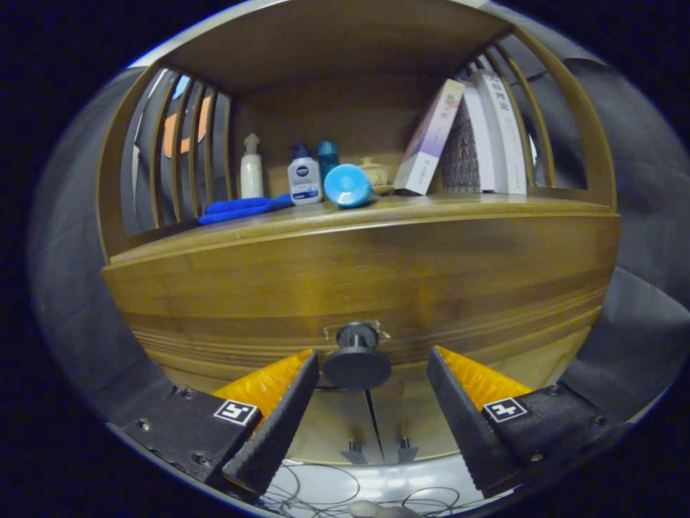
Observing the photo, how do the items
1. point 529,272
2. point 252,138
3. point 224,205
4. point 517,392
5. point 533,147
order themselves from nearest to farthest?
point 517,392, point 529,272, point 533,147, point 224,205, point 252,138

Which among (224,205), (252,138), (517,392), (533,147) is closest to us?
(517,392)

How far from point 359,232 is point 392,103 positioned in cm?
46.2

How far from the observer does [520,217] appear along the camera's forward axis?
0.11 metres

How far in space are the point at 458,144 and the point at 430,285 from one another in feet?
1.13

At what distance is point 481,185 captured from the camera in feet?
0.94

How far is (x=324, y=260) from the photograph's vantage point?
0.13m

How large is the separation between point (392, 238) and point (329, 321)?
71 mm

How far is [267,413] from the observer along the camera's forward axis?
7.1 cm

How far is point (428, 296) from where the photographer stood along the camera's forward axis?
13.2cm

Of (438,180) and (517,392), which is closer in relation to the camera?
(517,392)

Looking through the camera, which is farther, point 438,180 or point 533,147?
point 438,180

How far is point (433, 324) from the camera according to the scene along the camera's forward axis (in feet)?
0.45

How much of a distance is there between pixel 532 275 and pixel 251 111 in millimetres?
610

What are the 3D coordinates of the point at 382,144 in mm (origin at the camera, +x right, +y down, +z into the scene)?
(69, -271, 417)

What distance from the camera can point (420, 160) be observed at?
27.0cm

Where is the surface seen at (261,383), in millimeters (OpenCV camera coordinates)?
(-45, 72, 96)

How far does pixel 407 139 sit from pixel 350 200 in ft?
1.21

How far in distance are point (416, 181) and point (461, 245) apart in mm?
193

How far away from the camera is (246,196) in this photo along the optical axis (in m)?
0.41

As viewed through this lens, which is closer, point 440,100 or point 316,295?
point 316,295

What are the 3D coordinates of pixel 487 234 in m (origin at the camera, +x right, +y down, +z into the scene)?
(0.085, -0.017, 0.119)

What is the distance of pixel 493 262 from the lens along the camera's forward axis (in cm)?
12.3
